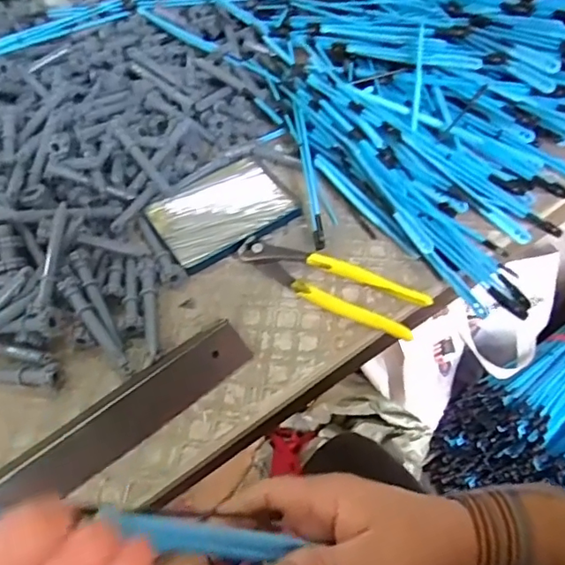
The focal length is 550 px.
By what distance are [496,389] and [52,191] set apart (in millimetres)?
630

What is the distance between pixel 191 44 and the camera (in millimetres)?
631

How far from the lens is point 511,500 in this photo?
0.29 metres

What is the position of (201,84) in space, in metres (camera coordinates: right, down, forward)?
(-0.091, -0.224, 0.616)

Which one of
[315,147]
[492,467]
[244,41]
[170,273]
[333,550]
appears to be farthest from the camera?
[492,467]

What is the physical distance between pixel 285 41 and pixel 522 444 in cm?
62.5

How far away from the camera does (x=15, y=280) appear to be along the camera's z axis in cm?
43.9

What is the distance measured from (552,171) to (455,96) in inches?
4.61

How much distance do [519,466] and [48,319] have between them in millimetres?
681

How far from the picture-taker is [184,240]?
510 mm

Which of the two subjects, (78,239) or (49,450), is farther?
(78,239)

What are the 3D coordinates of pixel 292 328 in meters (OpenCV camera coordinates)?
(0.008, 0.038, 0.447)

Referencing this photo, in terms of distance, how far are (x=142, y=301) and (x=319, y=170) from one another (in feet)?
0.69

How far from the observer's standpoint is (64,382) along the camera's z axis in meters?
0.43

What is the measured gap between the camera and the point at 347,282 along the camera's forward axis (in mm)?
467

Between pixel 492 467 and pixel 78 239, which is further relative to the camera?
pixel 492 467

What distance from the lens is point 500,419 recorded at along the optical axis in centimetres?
77.0

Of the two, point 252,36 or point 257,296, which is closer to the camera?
point 257,296

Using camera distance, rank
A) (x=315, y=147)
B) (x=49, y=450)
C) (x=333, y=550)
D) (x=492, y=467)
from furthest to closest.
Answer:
(x=492, y=467), (x=315, y=147), (x=49, y=450), (x=333, y=550)

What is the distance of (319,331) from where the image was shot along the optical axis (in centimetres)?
44.2

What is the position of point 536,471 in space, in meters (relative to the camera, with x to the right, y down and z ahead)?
(0.354, 0.264, 0.761)

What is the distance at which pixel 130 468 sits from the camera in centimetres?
38.6

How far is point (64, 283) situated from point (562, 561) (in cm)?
38.9
